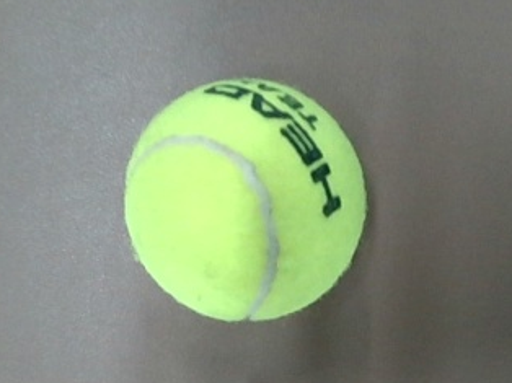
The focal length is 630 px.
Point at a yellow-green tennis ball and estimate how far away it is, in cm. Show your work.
Pixel: (245, 201)
Edge pixels: (239, 78), (251, 318)
Apparent size = sqrt((251 - 239)**2 + (318 - 78)**2) = 240 px
Real size ~ 6.3 cm
Depth = focal length * real size / apparent size = 630 * 6.3 / 240 = 16.5 cm
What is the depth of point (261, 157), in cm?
15.4
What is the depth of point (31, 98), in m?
0.206
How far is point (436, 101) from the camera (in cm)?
20.2
